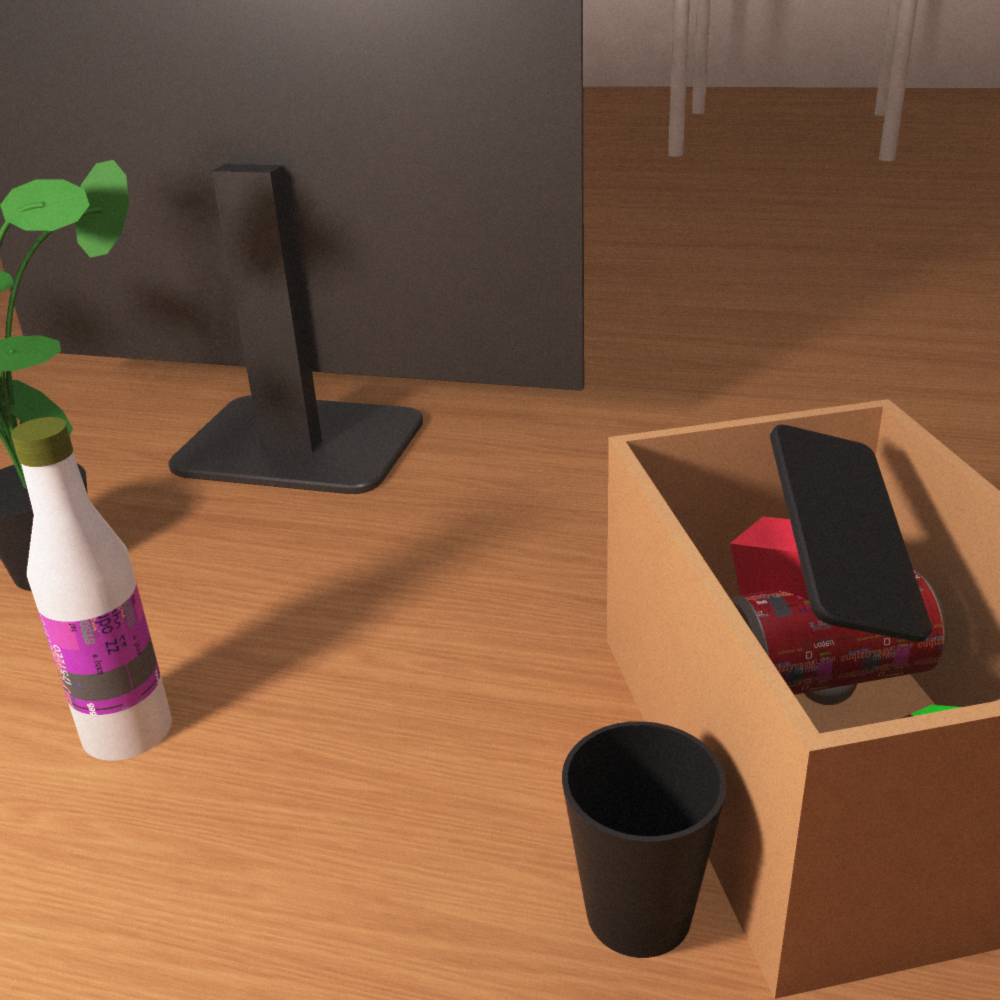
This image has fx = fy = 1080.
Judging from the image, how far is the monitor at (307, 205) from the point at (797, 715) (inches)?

Approx. 26.1 in.

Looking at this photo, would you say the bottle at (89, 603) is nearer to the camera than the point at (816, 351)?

Yes.

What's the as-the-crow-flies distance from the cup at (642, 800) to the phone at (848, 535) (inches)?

Approx. 7.7 in.

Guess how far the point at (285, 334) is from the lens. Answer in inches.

Approx. 39.2 in.

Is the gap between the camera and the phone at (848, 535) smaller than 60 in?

Yes.

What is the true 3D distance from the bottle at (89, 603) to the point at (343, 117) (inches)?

Approx. 18.6 in.

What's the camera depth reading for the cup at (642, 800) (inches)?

Approx. 23.5 in.

